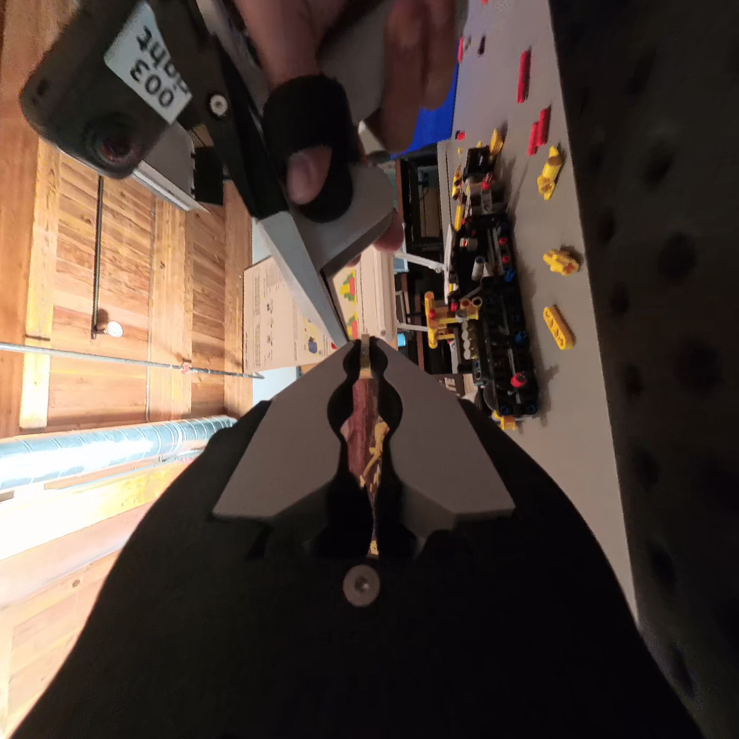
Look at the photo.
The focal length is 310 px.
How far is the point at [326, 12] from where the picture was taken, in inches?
4.6 in
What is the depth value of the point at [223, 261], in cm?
447.7 cm
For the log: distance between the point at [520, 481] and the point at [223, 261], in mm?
5152 mm
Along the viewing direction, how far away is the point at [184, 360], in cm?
313.3 cm
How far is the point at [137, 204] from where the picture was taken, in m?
3.117 m
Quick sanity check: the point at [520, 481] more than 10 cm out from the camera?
no
